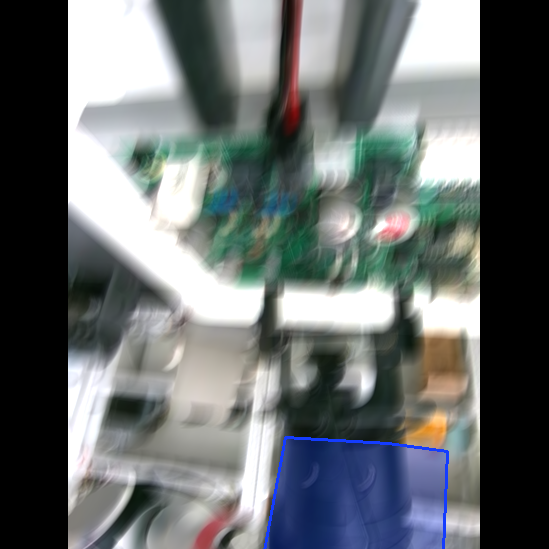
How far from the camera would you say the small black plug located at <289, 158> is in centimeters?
10.5 cm.
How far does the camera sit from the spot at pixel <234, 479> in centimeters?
245.1 cm.
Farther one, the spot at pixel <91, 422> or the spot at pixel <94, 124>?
The spot at pixel <91, 422>.
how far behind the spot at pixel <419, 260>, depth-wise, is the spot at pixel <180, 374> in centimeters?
195.3 cm.
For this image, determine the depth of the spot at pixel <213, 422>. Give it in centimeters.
291.9 cm.
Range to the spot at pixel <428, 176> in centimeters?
11.3 cm.
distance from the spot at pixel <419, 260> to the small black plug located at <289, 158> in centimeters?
12.0 cm.
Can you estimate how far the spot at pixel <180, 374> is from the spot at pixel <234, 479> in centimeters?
96.6 cm.
